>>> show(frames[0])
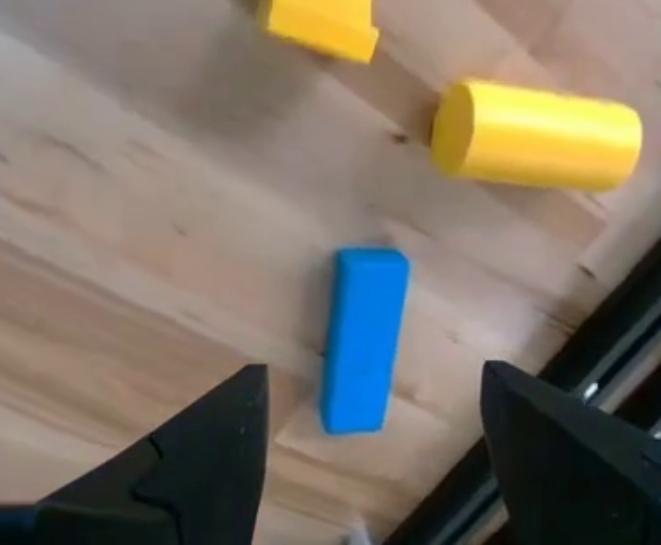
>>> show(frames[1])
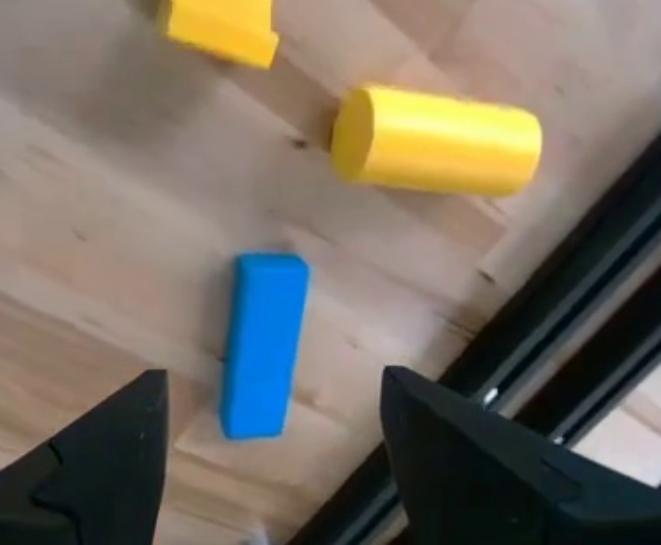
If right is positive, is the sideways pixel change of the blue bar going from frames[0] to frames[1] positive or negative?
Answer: Negative
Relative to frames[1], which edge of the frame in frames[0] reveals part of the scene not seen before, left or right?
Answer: Left
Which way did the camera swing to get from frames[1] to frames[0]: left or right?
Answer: Left
